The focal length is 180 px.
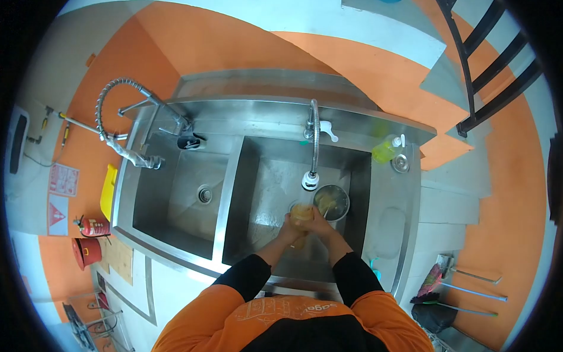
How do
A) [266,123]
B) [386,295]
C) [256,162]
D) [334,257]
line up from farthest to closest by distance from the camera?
1. [256,162]
2. [266,123]
3. [334,257]
4. [386,295]

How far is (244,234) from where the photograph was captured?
866mm

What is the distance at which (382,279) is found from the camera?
0.53 metres

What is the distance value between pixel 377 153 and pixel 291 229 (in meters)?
0.41

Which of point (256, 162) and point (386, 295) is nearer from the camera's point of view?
point (386, 295)

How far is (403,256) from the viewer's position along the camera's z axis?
0.53 m

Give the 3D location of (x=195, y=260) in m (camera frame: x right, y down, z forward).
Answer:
(-0.342, 0.333, 0.610)

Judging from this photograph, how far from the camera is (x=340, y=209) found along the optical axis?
0.86 m

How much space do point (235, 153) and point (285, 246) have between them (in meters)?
0.39

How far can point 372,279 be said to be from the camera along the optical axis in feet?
1.29

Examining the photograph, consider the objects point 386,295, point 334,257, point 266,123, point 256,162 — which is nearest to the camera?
point 386,295

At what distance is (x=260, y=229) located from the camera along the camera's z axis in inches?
35.82

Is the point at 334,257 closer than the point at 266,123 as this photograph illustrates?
Yes

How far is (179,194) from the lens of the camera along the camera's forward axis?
1.01 metres

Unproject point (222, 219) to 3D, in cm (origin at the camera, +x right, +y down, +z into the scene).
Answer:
(-21.9, 16.1, 63.7)

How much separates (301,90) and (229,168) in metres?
1.39

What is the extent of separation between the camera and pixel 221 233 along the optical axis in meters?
0.63

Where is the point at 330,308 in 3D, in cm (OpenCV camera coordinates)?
(9.3, 25.3, 27.1)

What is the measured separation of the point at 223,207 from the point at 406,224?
0.69 meters

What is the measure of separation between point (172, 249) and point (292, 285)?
51.4cm

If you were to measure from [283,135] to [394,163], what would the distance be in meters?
0.45

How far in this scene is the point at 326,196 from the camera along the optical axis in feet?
2.86
